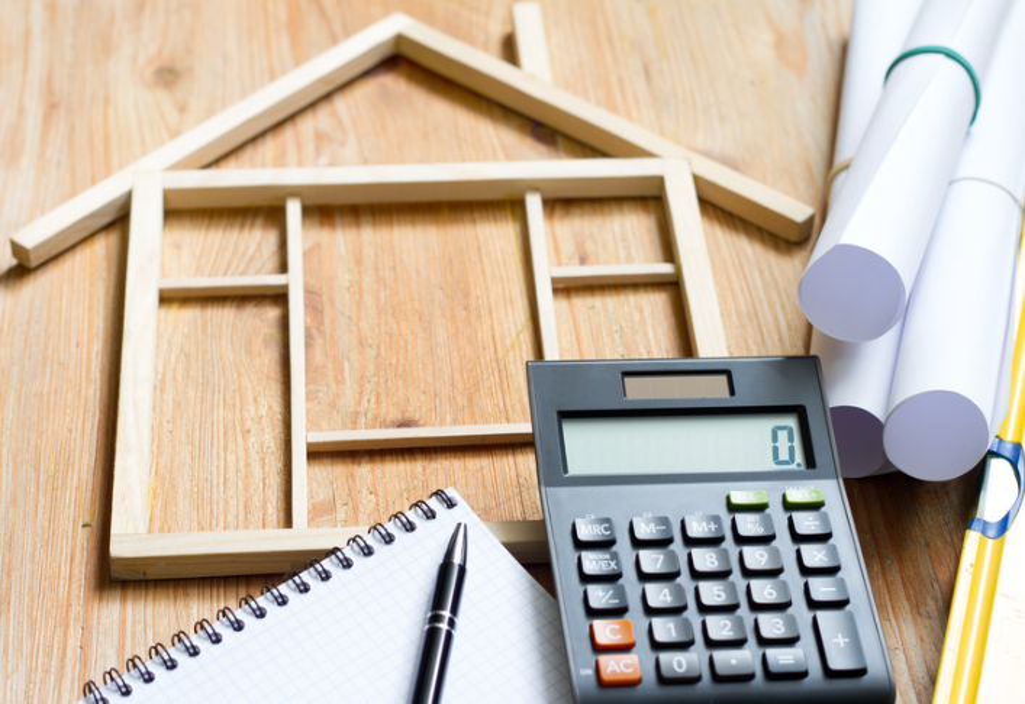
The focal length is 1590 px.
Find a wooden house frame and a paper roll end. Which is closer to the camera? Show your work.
Wooden house frame: pixel (358, 190), depth: about 70.3 cm
Paper roll end: pixel (935, 435), depth: about 59.5 cm
Comparison: 59.5 < 70.3
Answer: paper roll end
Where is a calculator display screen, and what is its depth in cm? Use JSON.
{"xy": [683, 443], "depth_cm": 59.5}
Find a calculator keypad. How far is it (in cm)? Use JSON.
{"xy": [721, 591], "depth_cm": 55.6}
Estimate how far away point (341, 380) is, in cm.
65.8
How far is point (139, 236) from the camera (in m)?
0.676
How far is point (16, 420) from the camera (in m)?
0.644
